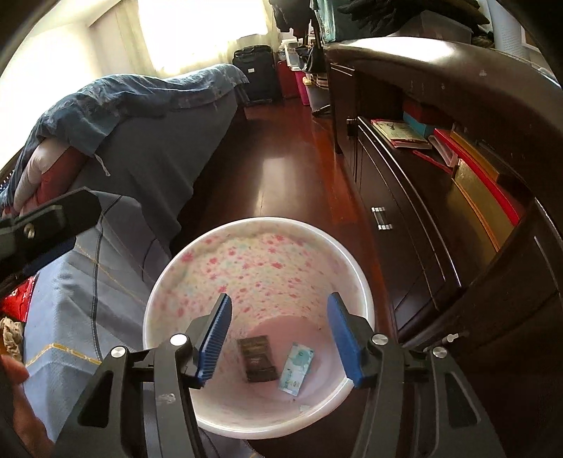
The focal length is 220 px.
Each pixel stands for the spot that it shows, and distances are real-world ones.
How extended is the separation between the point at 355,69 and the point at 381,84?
0.301 ft

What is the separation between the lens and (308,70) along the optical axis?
1.116 metres

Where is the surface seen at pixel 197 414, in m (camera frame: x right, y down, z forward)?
(-0.065, 0.139, 0.124)

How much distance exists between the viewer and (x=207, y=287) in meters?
0.279

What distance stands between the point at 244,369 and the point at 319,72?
161.0cm

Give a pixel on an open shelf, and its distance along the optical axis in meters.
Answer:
(440, 159), 0.386 meters

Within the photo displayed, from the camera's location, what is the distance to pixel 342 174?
102.0 cm

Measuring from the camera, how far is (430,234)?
286 millimetres

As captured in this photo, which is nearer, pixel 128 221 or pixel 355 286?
pixel 355 286

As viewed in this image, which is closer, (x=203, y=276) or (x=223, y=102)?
(x=203, y=276)

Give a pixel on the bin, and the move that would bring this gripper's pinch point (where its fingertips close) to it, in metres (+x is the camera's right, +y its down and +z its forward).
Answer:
(165,282), offset (-0.129, 0.009, 0.090)

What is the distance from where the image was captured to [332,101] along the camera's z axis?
2.972ft

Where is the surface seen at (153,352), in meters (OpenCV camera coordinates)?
(-0.051, 0.045, 0.068)

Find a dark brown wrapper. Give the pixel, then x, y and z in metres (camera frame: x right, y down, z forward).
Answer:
(257, 359), at (-0.038, 0.216, 0.352)

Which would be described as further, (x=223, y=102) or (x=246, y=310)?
(x=223, y=102)

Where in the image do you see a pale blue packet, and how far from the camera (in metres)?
(296, 368), 0.335 metres

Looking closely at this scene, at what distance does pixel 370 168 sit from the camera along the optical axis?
1.883 ft

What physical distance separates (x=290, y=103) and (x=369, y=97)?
186.0 centimetres

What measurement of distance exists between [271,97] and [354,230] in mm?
2130

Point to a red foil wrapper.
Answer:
(19,299)

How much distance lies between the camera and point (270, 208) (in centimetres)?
94.9

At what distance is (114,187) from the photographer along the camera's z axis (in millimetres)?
427
